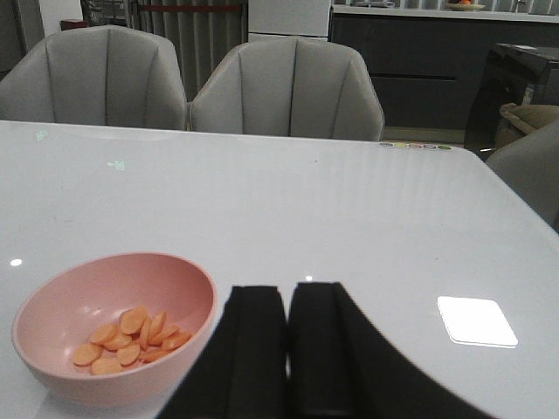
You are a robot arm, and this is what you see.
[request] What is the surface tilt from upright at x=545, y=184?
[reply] 16 degrees
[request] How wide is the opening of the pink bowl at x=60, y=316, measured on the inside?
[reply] 131 mm
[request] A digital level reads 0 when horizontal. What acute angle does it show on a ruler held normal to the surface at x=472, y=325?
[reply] 89 degrees
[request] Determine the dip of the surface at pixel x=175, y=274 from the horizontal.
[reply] 73 degrees
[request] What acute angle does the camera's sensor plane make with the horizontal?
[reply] 63 degrees
